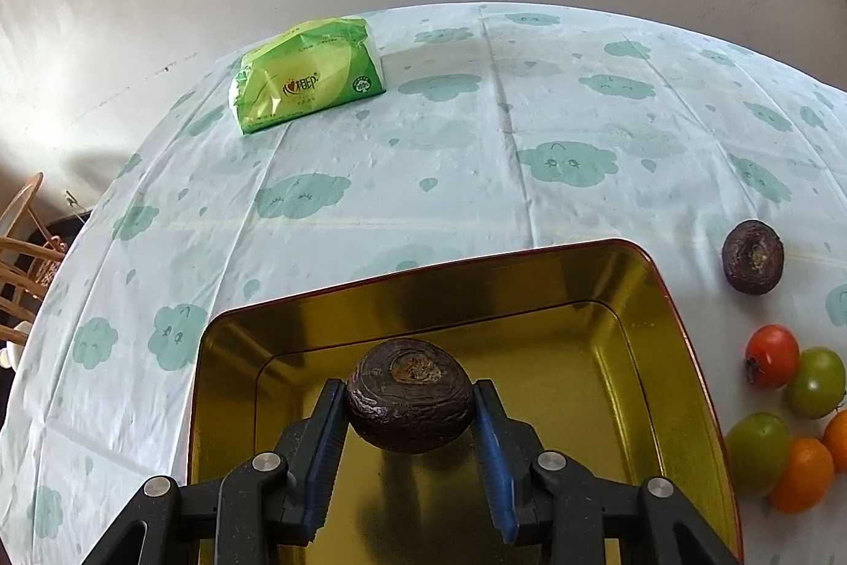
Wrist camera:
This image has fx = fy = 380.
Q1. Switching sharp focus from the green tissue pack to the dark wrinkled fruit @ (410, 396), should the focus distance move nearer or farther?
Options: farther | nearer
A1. nearer

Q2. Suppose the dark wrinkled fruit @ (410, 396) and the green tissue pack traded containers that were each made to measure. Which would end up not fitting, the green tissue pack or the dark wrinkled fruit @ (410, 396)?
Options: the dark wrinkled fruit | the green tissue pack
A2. the green tissue pack

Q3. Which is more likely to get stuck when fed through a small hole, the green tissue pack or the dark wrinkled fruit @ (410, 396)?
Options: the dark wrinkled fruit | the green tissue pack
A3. the green tissue pack

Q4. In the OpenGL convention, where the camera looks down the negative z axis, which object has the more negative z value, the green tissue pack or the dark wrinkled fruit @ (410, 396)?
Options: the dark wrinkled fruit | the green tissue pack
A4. the green tissue pack

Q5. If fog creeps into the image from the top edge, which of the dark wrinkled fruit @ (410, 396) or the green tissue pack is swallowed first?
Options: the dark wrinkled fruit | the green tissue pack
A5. the green tissue pack

